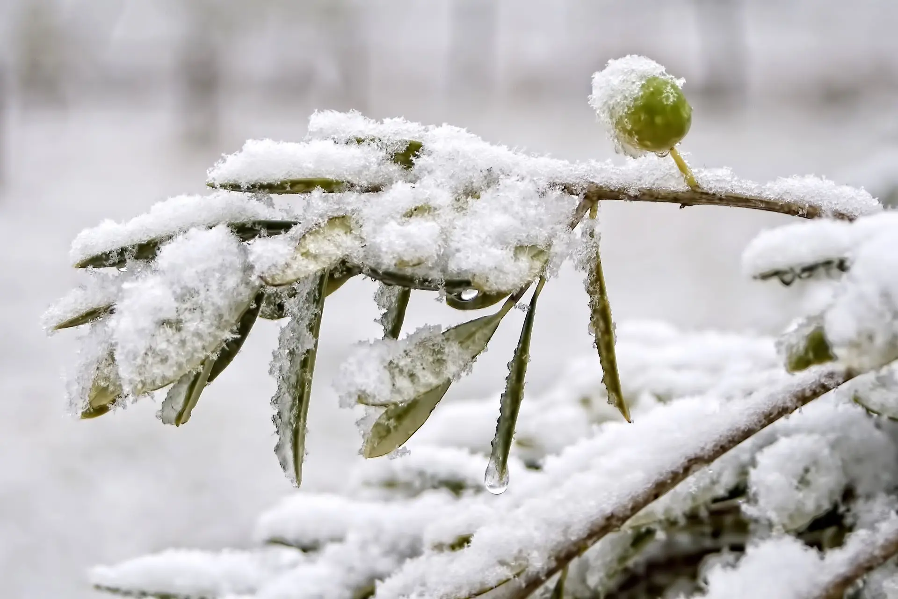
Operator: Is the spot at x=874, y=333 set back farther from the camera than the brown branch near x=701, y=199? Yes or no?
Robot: no
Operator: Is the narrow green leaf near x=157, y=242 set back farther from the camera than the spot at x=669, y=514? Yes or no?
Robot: no
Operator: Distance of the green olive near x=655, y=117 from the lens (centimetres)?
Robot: 24.1
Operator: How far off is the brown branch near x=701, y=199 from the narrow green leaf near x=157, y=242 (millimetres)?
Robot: 126
